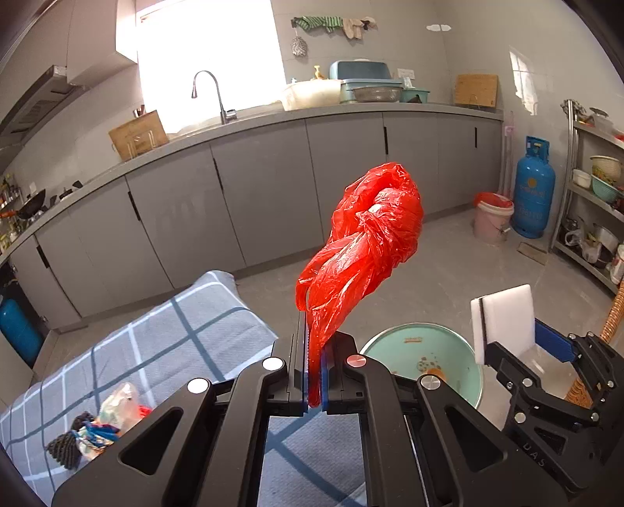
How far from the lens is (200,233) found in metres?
1.049

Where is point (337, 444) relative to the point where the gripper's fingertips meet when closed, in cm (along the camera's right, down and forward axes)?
(2.8, 14.3, 4.5)

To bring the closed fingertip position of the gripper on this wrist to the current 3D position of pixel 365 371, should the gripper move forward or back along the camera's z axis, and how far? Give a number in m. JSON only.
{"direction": "back", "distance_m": 0.060}

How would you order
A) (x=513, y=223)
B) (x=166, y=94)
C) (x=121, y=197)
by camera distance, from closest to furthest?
(x=121, y=197) < (x=166, y=94) < (x=513, y=223)

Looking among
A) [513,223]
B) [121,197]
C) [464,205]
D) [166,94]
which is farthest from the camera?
[464,205]

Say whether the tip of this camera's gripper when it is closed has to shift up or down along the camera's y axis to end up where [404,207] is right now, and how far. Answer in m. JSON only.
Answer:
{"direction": "up", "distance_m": 0.057}

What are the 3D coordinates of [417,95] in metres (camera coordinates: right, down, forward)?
(0.676, -1.002, 1.146)

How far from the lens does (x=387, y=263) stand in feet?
0.317

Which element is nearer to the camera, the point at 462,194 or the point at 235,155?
the point at 235,155

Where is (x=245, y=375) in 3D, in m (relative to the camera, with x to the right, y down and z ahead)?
(-0.020, 0.038, 0.069)

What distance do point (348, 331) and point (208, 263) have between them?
2.442 ft

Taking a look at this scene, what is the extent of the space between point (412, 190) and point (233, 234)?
3.551 feet

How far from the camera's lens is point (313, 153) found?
1.026 meters

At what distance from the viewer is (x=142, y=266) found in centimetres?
102.0

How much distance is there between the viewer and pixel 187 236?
1034mm

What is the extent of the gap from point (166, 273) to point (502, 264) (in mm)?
1792

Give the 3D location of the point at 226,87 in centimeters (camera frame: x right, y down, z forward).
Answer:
(-51.9, -106.1, 117.3)

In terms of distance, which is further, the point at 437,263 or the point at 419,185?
the point at 419,185

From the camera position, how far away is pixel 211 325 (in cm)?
33.6

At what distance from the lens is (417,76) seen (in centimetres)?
141.7

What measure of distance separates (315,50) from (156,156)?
1233 millimetres

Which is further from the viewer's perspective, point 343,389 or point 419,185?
point 419,185

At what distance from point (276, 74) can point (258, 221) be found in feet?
3.337

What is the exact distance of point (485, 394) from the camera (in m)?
0.528

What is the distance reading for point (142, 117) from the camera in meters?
0.986

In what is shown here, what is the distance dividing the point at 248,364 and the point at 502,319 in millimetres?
274

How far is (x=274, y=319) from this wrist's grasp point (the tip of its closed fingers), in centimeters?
91.7
